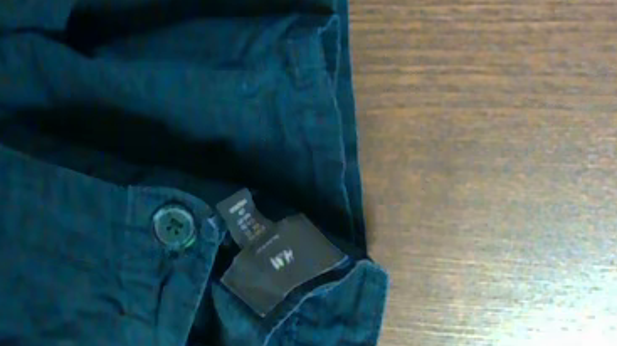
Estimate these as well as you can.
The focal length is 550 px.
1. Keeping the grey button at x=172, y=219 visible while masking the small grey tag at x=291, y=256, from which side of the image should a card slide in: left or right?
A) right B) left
A)
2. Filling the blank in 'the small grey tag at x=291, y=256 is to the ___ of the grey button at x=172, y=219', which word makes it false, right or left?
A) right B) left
B)
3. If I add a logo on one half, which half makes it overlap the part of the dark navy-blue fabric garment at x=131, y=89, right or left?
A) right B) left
B)
